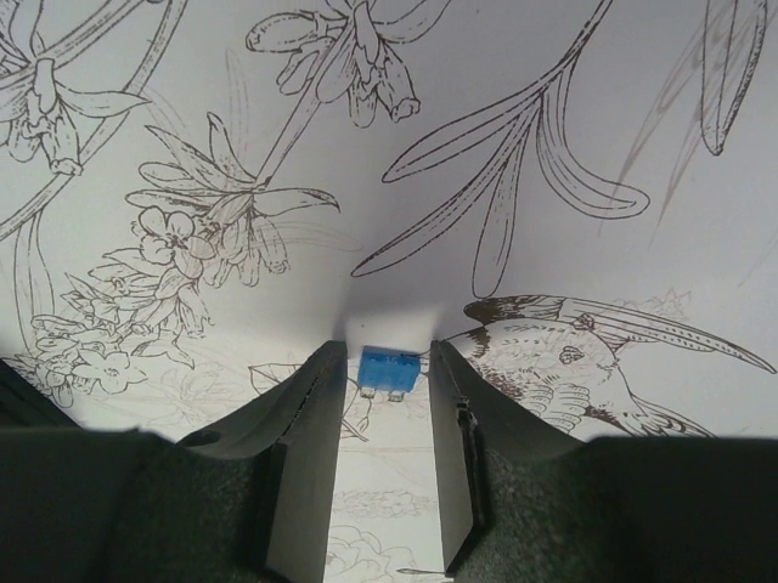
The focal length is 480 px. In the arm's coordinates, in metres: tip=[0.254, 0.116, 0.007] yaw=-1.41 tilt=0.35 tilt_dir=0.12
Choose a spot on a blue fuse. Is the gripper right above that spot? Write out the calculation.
Blue fuse: pixel (387, 371)
Spot straight below the gripper: (374, 347)
Error right in the picture ≈ 0.004 m
Error up in the picture ≈ -0.008 m
Picture right, in the arm's axes = (cos(yaw), sin(yaw)) = (cos(-1.41), sin(-1.41)) = (0.160, -0.987)
Picture up, in the arm's axes = (-sin(yaw), cos(yaw)) = (0.987, 0.160)
Move = error right · picture right + error up · picture up = 0.004 · (0.160, -0.987) + (-0.008) · (0.987, 0.160) = (-0.007, -0.005) m
New position = tip + move = (0.254, 0.116) + (-0.007, -0.005) = (0.247, 0.111) m
Distance to move = √((-0.007)² + (-0.005)²) = 0.009 m
Lined up (within 0.02 m)? 0.009 < 0.02, so yes
